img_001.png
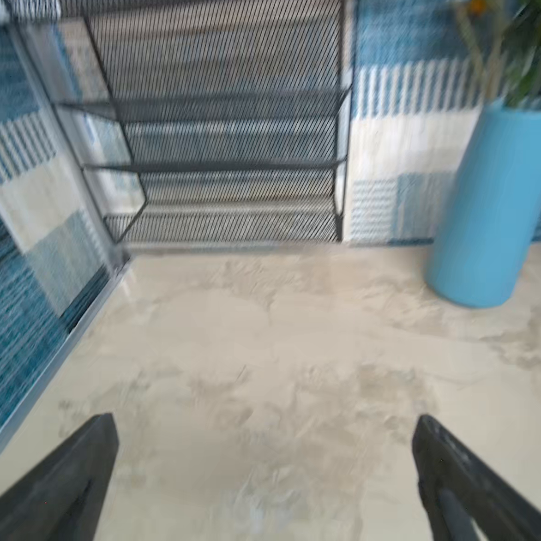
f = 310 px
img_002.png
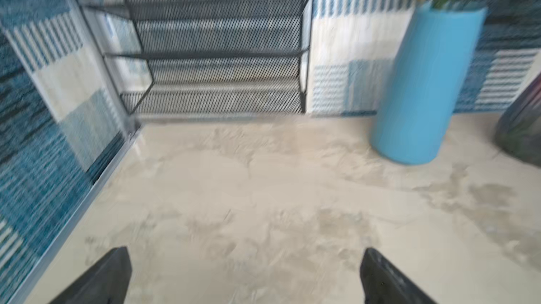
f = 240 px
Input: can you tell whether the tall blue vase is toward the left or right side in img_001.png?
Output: Right
